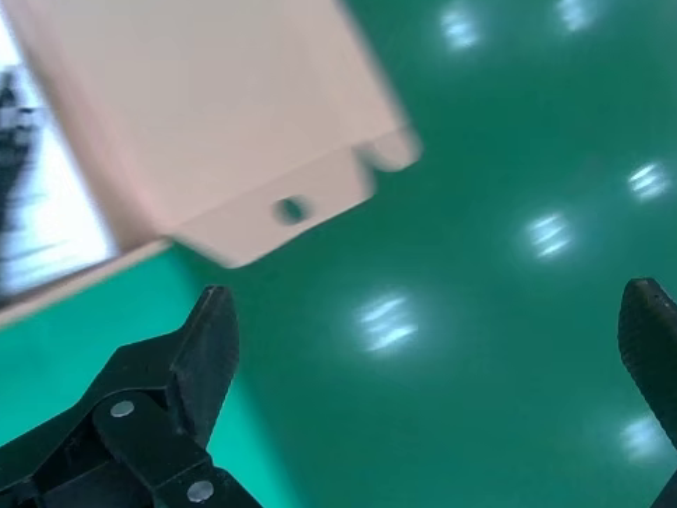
<question>The surface at column 231, row 420 vs the surface at column 486, row 475, which is nearer the lens?</question>
<answer>the surface at column 231, row 420</answer>
<question>Measure the straight-line distance from the surface at column 133, row 265 to the surface at column 168, row 308. No need to be exact.</question>
<answer>0.04 m</answer>
<question>What's the camera's distance to the surface at column 438, row 466? No need to be exact.</question>
<answer>0.56 m</answer>
<question>Estimate how far from the lens the surface at column 133, row 265 is. No need to be exact.</question>
<answer>0.45 m</answer>
<question>What depth does the camera see the surface at column 37, row 147 at? No need to be exact.</question>
<answer>0.42 m</answer>
<question>How far back from the lens is the surface at column 127, row 274? No need to be exact.</question>
<answer>0.45 m</answer>
<question>How far is the surface at column 168, row 308 from where the picture was taken? No need to be exact.</question>
<answer>0.46 m</answer>
